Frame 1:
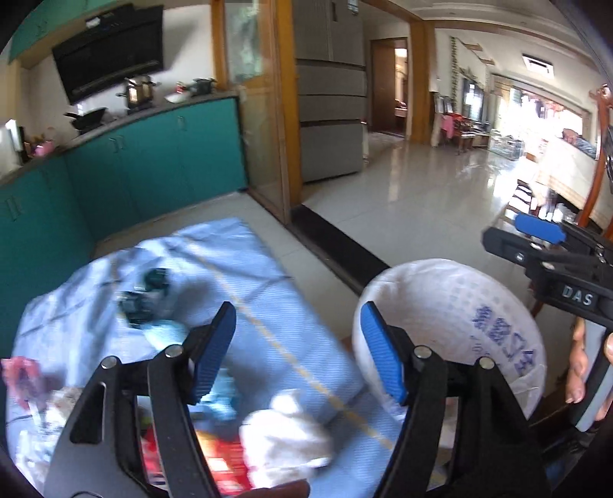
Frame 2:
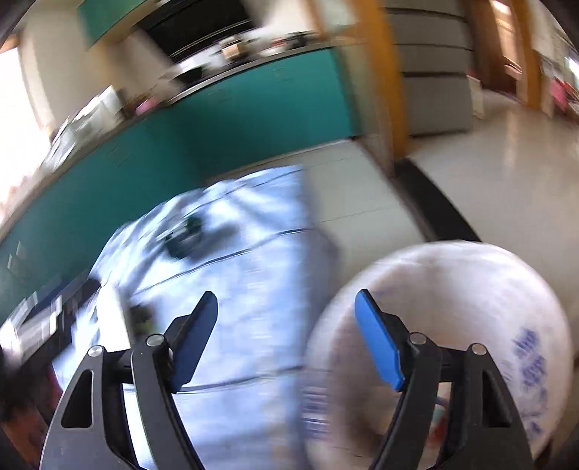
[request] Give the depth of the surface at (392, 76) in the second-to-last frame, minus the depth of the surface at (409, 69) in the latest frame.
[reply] 2.59 metres
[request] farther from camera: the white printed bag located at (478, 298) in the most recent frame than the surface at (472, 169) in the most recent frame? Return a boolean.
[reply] False
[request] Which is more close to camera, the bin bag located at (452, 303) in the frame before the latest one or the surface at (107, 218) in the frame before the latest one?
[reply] The bin bag located at (452, 303) in the frame before the latest one
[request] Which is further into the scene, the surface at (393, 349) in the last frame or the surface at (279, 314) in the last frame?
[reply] The surface at (279, 314) in the last frame
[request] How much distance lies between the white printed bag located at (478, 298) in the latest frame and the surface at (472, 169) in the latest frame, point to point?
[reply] 1.27 metres
